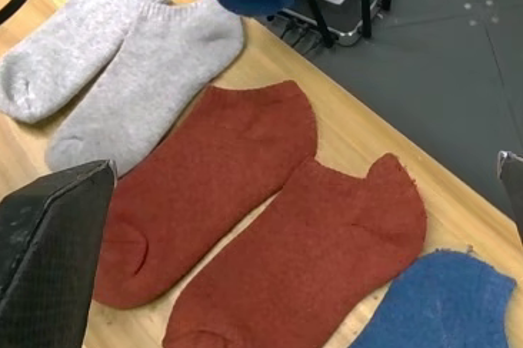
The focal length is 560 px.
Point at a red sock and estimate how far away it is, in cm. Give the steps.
Position in the image: (337, 234)
Edges: (245, 230), (338, 325)
Size in the image = sqrt((338 - 245)**2 + (325 - 230)**2) = 133 px
True size ~ 8.3 cm
Distance from the camera = focal length * true size / size in the image = 560 * 8.3 / 133 = 34.9 cm
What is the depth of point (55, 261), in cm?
7.4
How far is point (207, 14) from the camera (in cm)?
45.4
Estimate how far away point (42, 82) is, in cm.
43.7
